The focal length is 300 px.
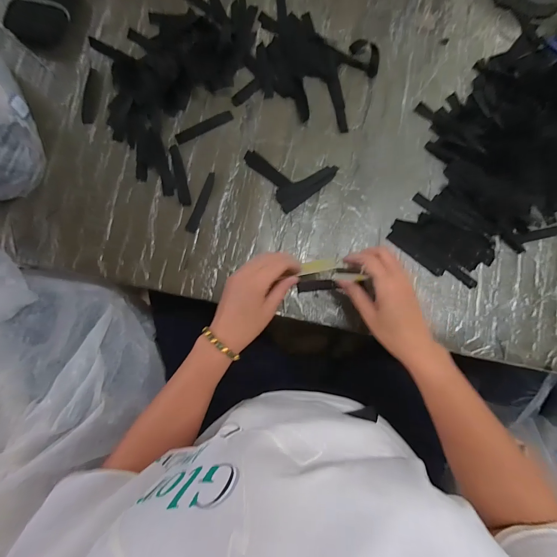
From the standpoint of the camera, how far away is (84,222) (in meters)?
0.415

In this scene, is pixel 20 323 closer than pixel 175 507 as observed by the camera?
No

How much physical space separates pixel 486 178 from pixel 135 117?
51.8cm

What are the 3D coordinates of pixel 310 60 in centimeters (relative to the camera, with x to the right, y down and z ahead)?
(4.9, -33.6, 46.0)

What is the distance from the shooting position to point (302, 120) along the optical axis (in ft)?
1.483

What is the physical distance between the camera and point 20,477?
314 millimetres

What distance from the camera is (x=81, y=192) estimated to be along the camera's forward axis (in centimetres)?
42.3

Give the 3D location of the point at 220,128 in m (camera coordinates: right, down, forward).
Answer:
(-0.087, -0.224, 0.445)

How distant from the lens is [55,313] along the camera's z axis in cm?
42.3

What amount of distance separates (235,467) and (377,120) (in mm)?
482

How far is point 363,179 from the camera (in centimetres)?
43.9

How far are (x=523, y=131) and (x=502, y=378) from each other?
0.383 metres

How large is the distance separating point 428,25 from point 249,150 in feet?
1.178

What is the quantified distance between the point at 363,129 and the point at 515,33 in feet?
0.971

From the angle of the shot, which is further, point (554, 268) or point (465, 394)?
point (554, 268)

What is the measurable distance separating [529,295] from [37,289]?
2.264ft

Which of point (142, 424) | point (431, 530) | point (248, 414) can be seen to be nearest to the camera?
point (431, 530)

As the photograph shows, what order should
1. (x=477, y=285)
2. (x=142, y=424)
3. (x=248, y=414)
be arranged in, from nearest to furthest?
(x=248, y=414), (x=142, y=424), (x=477, y=285)

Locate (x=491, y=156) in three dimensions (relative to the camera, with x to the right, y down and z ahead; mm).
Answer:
(300, -171, 419)

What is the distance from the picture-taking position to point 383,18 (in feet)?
1.562

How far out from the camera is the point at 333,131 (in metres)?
0.452

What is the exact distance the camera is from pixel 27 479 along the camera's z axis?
1.044 feet

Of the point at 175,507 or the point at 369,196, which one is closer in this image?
the point at 175,507
